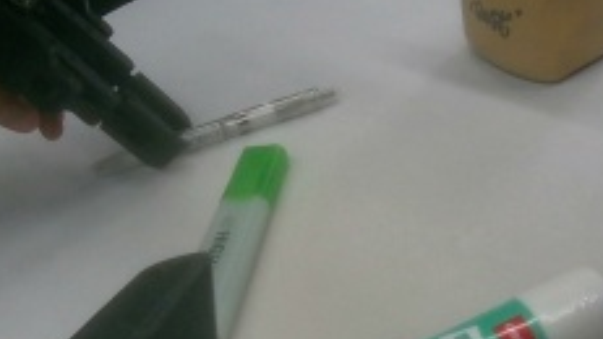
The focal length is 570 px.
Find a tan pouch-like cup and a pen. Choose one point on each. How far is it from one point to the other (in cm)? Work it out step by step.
Tan pouch-like cup: pixel (541, 9), depth ~ 26.3 cm
Pen: pixel (246, 204), depth ~ 25.4 cm
Offset in the image plane ~ 16.4 cm
Depth offset = 26.3 - 25.4 = 0.9 cm
Straight-line distance = sqrt(offset in the image plane**2 + depth offset**2) = sqrt(16.4**2 + 0.9**2) = 16.4 cm
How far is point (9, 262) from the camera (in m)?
0.284
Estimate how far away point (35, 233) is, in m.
0.296
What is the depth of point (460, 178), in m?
0.257
